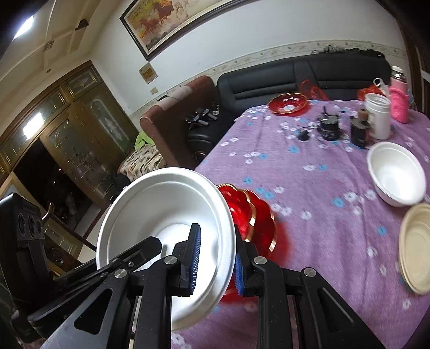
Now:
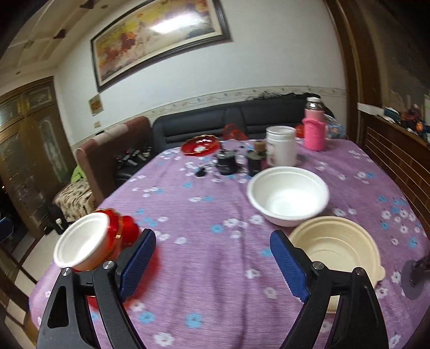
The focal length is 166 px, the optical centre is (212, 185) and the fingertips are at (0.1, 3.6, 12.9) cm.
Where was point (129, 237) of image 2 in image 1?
[263, 219]
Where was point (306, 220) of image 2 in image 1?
[415, 205]
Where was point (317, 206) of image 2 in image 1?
[419, 191]
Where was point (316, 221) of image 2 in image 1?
[420, 207]
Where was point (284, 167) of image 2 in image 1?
[390, 142]
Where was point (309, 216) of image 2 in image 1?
[416, 201]
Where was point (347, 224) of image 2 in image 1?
out of view
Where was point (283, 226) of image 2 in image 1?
[392, 205]
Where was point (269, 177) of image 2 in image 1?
[380, 151]
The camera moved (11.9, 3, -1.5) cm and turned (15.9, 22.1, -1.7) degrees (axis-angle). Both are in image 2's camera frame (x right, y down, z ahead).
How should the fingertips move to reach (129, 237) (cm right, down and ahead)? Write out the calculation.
Same point in image 1: (263, 219)
Lens distortion: too large to triangulate
Depth ~ 24.1 cm
Right of the camera ~ -13.7 cm
Down from the camera ~ 8.7 cm
Offset = (right, down, depth) - fingertips = (-13.7, 8.7, 24.1) - (0.1, 3.6, 12.9) = (-13.8, 5.1, 11.2) cm
Between the fingers? no
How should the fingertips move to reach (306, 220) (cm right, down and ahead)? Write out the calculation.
Same point in image 1: (415, 205)
Lens distortion: too large to triangulate
Depth ~ 21.5 cm
Right of the camera ~ 14.2 cm
Down from the camera ~ 5.3 cm
Offset = (right, down, depth) - fingertips = (14.2, 5.3, 21.5) - (0.1, 3.6, 12.9) = (14.1, 1.7, 8.6) cm
Between the fingers? no
